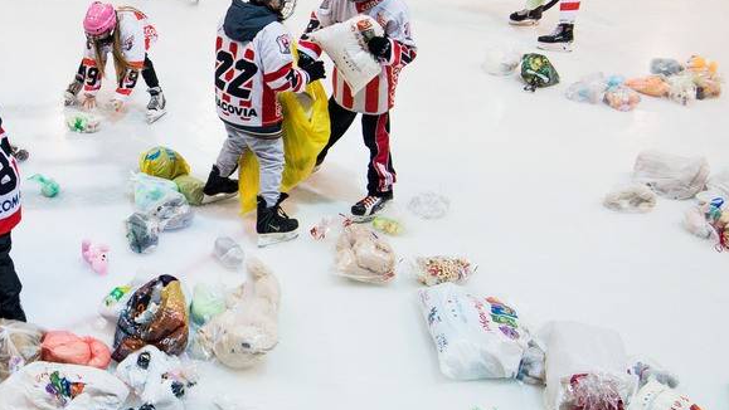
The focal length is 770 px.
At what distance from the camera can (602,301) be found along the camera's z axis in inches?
155

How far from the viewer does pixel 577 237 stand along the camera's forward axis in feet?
14.7

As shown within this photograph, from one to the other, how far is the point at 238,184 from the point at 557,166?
215cm

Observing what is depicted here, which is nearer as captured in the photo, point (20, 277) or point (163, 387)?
point (163, 387)

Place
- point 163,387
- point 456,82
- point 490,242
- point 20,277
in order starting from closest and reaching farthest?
1. point 163,387
2. point 20,277
3. point 490,242
4. point 456,82

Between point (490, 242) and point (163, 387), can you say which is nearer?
point (163, 387)

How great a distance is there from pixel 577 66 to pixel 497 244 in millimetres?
3191

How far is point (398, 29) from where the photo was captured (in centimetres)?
407

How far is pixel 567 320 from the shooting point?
12.3 ft

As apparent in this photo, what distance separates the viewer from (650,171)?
16.5ft

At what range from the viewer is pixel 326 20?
4359 mm

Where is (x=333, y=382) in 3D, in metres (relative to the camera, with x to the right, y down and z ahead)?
(-0.14, 0.74, 3.27)

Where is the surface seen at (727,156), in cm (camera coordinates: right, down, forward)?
(244, -34, 555)

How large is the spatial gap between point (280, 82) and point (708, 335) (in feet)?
7.59

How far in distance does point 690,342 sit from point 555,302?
1.95 ft

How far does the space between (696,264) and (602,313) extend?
0.82 metres

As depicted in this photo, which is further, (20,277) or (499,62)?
(499,62)

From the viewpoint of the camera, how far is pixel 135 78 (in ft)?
16.9

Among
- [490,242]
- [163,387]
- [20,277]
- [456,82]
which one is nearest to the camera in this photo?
[163,387]

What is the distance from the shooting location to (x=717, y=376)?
3541 millimetres

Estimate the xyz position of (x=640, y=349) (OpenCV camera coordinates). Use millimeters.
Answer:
(1219, 640, 3649)

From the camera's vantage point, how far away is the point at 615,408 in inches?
122

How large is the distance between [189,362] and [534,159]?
2.98 m
